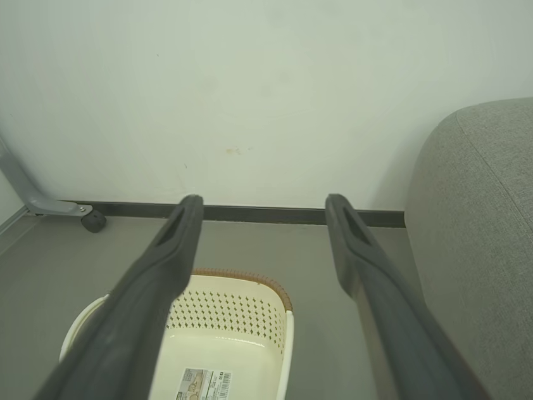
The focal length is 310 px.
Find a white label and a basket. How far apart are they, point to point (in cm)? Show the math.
White label: at (204, 383), depth ≈ 51.3 cm
Basket: at (226, 345), depth ≈ 56.0 cm
Difference across the image ≈ 5.3 cm
Depth difference = 56.0 - 51.3 = 4.7 cm
Distance = √(difference across the image² + depth difference²) = √(5.3² + 4.7²) = 7.1 cm
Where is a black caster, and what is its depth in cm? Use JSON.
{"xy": [94, 221], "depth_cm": 84.3}
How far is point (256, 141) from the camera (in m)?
0.673
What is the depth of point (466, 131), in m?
0.419
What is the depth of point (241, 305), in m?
0.531
